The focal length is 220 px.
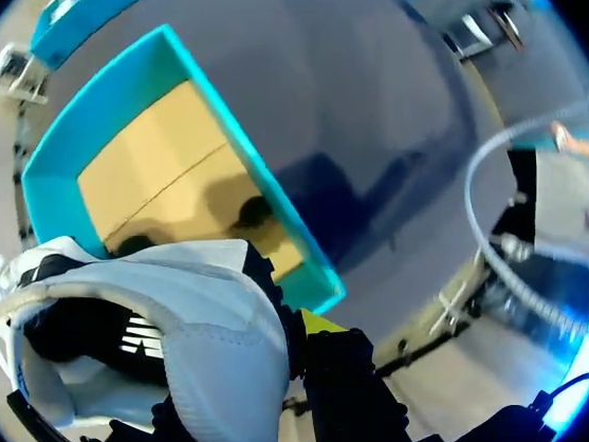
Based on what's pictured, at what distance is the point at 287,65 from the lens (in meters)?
0.313

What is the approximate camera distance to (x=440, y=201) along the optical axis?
0.370 m

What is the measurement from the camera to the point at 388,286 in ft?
1.192

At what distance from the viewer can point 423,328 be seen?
1.311m

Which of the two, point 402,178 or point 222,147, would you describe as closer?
point 222,147

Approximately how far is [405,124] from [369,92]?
8.7 centimetres

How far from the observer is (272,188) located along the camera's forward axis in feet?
0.607

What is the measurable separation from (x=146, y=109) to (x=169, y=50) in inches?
4.81

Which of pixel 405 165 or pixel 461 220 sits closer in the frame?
pixel 405 165

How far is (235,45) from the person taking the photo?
11.70 inches

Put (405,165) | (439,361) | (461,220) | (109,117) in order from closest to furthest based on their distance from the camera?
(109,117) → (405,165) → (461,220) → (439,361)

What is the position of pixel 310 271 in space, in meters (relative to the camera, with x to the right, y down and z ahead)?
(0.021, 0.066, 0.290)

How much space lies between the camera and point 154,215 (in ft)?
0.964

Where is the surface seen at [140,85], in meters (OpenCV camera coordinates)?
(-0.218, -0.199, 0.220)

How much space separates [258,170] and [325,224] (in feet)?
0.588

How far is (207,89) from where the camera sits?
6.70 inches

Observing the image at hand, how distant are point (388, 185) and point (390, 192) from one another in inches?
0.51

